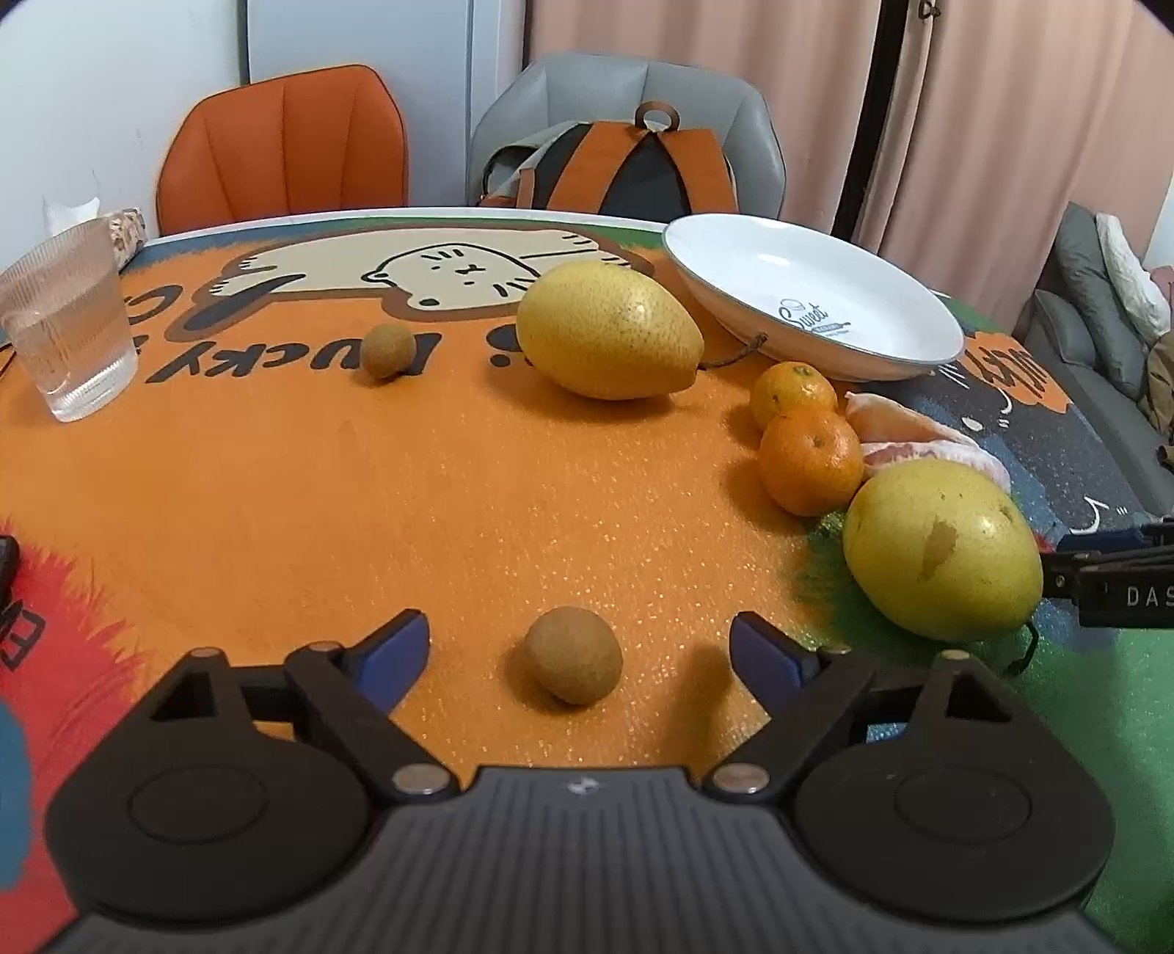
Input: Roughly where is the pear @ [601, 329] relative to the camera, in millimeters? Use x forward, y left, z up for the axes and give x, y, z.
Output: [211, -8, 64]
